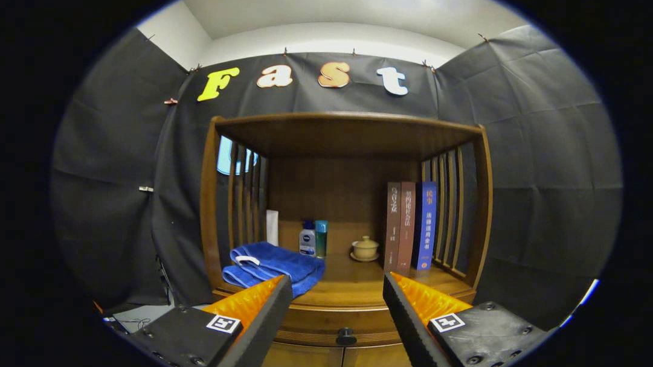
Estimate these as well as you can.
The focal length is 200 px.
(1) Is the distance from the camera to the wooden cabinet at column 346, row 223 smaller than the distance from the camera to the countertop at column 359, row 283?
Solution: No.
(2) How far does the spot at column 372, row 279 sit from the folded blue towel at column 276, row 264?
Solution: Approx. 224 millimeters.
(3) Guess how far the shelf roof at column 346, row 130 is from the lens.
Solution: Approx. 389 millimeters.
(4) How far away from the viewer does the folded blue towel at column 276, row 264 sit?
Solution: Approx. 359 millimeters.
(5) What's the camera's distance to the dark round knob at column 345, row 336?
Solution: Approx. 248 millimeters.
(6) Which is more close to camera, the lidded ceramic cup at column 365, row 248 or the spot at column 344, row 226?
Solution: The lidded ceramic cup at column 365, row 248.
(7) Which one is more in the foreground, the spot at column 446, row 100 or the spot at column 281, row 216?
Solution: The spot at column 281, row 216.
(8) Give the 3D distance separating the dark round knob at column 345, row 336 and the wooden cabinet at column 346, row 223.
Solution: Approx. 418 millimeters.
